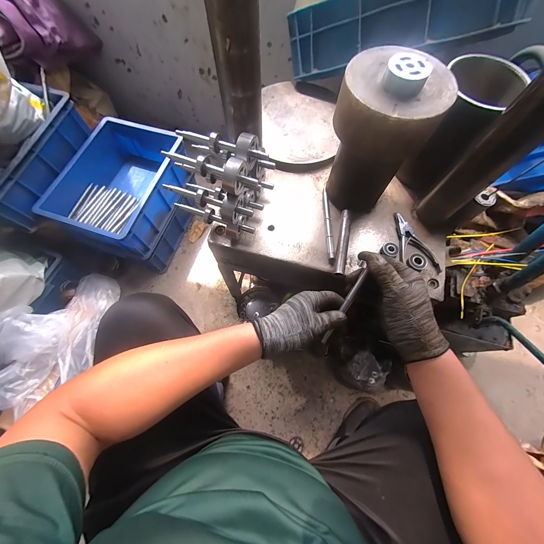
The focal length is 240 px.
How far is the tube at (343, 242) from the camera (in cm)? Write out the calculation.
Endpoints: (347, 210), (338, 274)
Physical size ≈ 12.6 cm
Apparent size = sqrt((347 - 338)^2 + (274 - 210)^2) = 65 px
Depth = focal length * physical size / apparent size = 240 * 12.6 / 65 = 46.5 cm
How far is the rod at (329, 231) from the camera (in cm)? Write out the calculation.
Endpoints: (324, 188), (332, 265)
Physical size ≈ 15.6 cm
Apparent size = sqrt((332 - 324)^2 + (265 - 188)^2) = 77 px
Depth = focal length * physical size / apparent size = 240 * 15.6 / 77 = 48.6 cm
